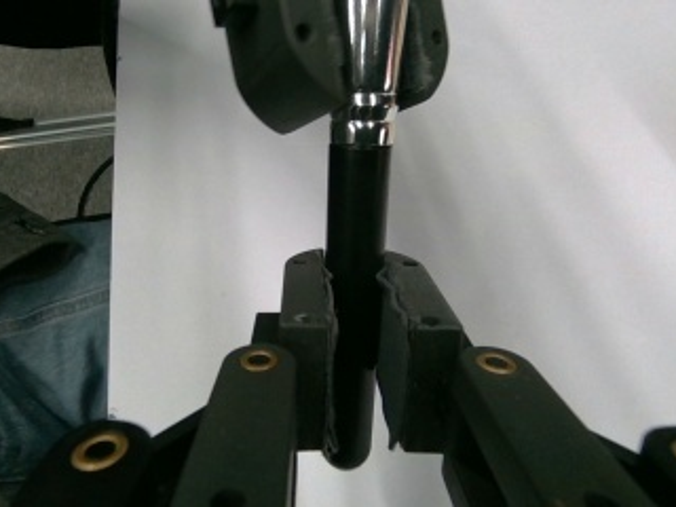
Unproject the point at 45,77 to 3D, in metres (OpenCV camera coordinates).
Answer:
(-0.686, -0.414, 1.021)

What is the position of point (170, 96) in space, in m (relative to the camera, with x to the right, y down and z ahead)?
(-0.090, -0.084, 0.239)

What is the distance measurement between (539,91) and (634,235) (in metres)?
0.094

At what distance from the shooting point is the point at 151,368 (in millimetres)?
162

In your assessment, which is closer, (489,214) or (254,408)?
(254,408)

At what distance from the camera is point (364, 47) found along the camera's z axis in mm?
65

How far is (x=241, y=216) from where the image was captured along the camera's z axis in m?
0.200

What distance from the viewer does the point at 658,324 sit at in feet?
0.595

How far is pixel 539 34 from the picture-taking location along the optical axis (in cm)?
28.0

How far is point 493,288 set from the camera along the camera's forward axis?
0.612 feet

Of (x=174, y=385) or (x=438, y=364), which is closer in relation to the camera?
(x=438, y=364)

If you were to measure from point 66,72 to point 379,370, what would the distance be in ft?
4.038

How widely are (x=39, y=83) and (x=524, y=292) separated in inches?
47.17

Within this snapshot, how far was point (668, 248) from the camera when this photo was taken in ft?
0.657

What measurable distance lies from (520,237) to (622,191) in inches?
2.26

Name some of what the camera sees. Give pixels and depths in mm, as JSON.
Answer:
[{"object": "silver ferrule", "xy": [374, 64], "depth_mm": 66}]

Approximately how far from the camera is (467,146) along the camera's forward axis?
0.747ft

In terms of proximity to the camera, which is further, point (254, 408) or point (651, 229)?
point (651, 229)
